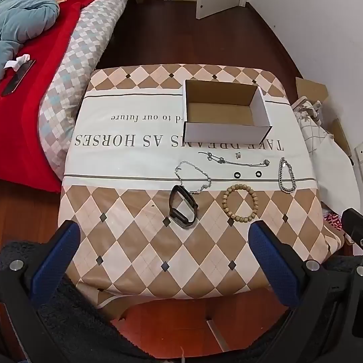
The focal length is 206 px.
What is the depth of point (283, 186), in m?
0.39
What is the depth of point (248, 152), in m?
0.42
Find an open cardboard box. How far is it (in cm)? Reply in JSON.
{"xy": [225, 111], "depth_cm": 47.2}
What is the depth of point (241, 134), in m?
0.40
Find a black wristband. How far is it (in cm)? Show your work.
Location: (182, 206)
Edges: (168, 206), (197, 206)
Apparent size = 197 − 168 = 29 px
True size ≈ 5.4 cm
Depth = focal length × true size / apparent size = 206 × 5.4 / 29 = 38.4 cm
